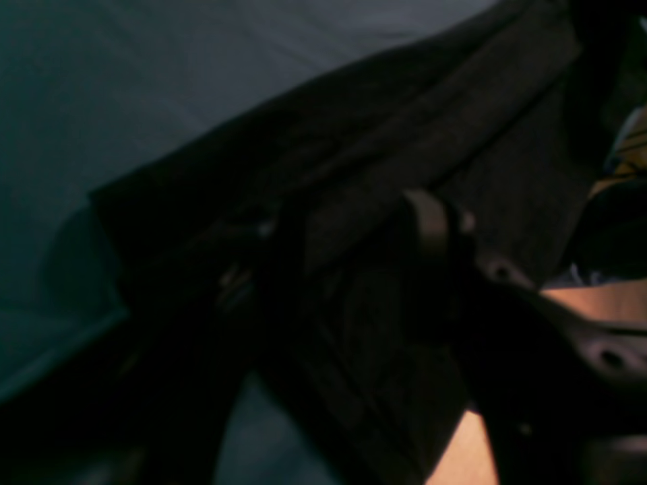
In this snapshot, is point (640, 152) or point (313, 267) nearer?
point (313, 267)

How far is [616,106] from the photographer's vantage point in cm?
42.1

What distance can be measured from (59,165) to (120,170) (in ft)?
0.073

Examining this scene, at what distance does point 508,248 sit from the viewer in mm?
290

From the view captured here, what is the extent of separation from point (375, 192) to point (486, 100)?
14.6 centimetres

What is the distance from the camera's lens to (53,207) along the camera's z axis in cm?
16.8

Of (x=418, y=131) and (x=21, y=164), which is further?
(x=418, y=131)

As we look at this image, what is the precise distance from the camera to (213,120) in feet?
0.661

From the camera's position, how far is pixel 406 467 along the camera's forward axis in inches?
8.19

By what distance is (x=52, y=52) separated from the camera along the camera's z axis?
0.573 ft

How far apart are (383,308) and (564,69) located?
0.344m

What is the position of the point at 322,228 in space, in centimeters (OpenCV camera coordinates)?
(0.0, -0.8, 21.3)

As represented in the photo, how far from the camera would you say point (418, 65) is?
0.269 metres

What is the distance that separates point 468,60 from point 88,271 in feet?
0.988

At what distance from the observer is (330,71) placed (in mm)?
238

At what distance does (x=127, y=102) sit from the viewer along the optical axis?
0.185m

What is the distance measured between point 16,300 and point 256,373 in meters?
0.106

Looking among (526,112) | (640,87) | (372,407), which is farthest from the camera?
(640,87)

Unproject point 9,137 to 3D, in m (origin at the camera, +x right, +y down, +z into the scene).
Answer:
(-0.128, -0.043, 0.164)

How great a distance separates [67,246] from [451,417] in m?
0.231

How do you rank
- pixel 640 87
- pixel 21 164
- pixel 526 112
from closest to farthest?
pixel 21 164
pixel 526 112
pixel 640 87

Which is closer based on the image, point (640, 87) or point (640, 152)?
point (640, 87)

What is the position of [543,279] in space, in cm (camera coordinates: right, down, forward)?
(18.7, 3.1, 29.2)
